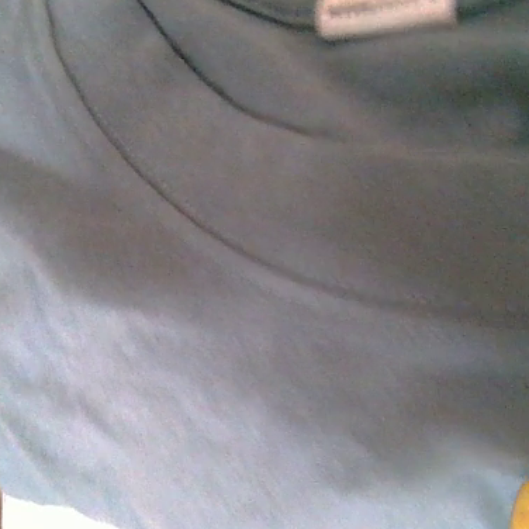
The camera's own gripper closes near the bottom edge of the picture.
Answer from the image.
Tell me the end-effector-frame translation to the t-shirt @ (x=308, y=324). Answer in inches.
The gripper should go 0.5 inches to the right, 1.0 inches up and 0.9 inches forward.

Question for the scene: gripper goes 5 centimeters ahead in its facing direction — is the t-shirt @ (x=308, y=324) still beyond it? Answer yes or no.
No.

